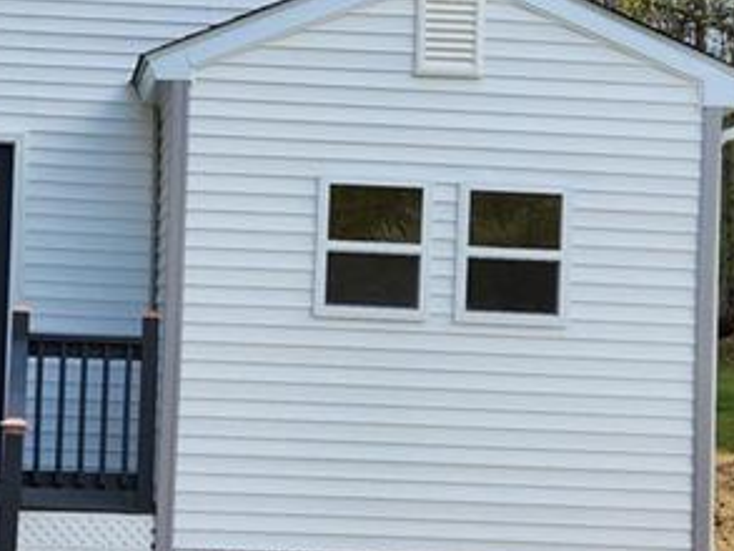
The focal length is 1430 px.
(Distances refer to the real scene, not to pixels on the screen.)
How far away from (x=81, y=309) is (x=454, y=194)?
2.25 meters

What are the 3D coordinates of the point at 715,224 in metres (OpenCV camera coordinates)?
(1.70, -0.25, 7.32)

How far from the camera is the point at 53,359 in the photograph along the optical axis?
7655 mm

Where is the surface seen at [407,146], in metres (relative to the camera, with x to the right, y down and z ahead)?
(0.18, -0.64, 7.13)

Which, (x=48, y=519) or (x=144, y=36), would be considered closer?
(x=48, y=519)

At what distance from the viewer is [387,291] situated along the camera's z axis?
709cm

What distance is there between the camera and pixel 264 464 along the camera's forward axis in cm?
696

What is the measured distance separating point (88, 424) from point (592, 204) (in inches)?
116

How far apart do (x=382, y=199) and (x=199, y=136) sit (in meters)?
0.95

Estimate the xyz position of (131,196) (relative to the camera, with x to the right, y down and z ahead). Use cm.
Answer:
(-134, -45, 799)

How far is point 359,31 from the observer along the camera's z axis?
23.4 feet

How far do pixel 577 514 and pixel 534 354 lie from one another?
32.7 inches

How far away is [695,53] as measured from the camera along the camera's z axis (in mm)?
7212

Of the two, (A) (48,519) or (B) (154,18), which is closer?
(A) (48,519)

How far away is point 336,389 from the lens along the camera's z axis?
702 centimetres

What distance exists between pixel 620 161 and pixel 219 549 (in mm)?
2761

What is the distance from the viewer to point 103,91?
8033 mm

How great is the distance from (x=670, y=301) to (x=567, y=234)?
615 mm

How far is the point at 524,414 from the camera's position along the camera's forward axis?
7.18 m

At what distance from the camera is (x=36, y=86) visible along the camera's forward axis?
795cm
